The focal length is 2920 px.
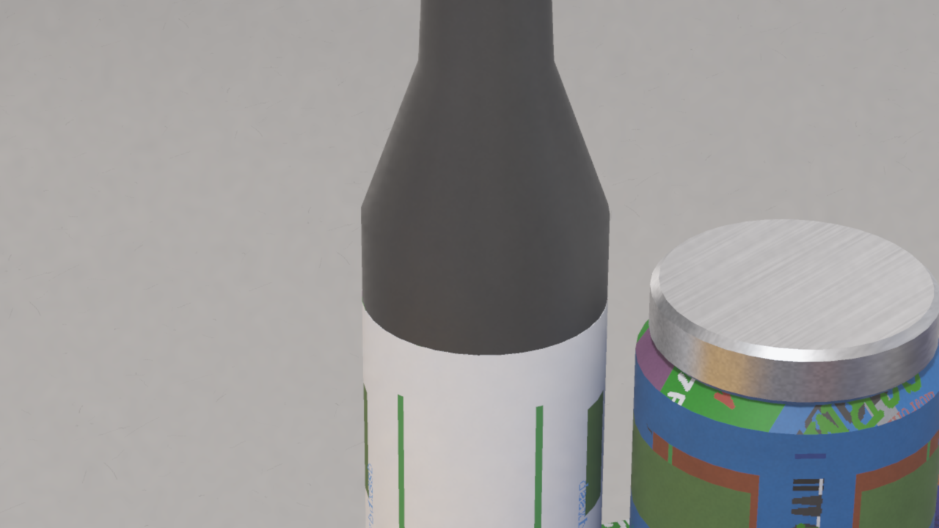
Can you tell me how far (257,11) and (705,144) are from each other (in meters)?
0.596

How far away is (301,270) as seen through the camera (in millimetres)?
2774

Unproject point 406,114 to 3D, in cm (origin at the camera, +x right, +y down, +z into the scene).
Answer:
(-1.5, -3.5, 68.4)

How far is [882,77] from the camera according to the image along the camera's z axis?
3.169 metres

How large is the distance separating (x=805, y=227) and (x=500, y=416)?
0.321 ft

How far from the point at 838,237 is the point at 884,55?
252.6cm

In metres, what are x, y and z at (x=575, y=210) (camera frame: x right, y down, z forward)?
(0.025, -0.013, 0.685)

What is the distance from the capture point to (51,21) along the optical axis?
10.817 ft

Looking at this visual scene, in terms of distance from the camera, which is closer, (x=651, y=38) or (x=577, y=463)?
(x=577, y=463)

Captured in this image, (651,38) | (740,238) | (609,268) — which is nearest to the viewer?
(740,238)

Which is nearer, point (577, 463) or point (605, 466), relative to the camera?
point (577, 463)

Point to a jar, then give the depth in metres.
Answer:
(787, 383), 0.683 metres

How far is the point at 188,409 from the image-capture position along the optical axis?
100.34 inches

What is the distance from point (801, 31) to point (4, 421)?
1.147 meters

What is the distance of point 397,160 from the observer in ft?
2.248

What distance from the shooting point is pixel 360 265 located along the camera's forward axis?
278.4 centimetres

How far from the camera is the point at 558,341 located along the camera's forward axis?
692mm

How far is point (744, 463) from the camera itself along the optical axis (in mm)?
692
